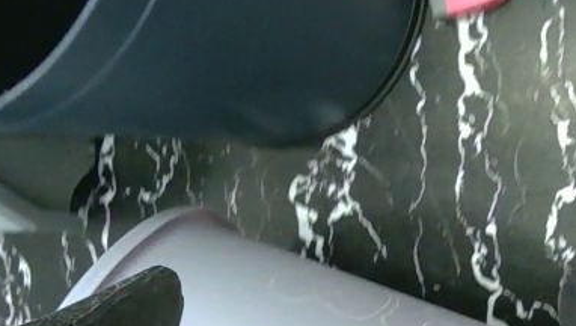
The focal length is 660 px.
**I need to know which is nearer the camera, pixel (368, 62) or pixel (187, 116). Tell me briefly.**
Pixel (187, 116), by the look of it.

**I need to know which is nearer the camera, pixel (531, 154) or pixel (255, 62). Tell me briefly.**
Pixel (255, 62), by the look of it.

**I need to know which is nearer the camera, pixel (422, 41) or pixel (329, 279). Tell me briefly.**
Pixel (329, 279), by the look of it.

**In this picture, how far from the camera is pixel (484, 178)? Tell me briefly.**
Estimated at 427 mm.

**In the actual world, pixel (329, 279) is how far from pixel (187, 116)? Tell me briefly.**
Around 107 mm, point to point.

